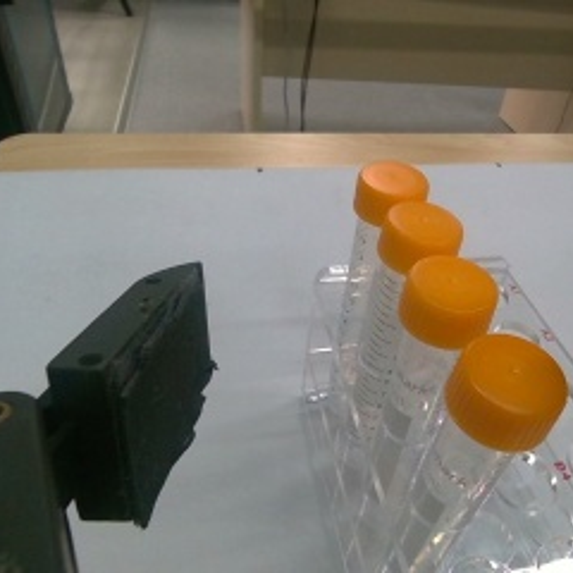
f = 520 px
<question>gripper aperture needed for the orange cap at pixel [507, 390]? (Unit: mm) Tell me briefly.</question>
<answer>The orange cap at pixel [507, 390]: about 19 millimeters.</answer>
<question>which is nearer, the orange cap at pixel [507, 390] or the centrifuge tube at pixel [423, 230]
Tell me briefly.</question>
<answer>Should be the orange cap.</answer>
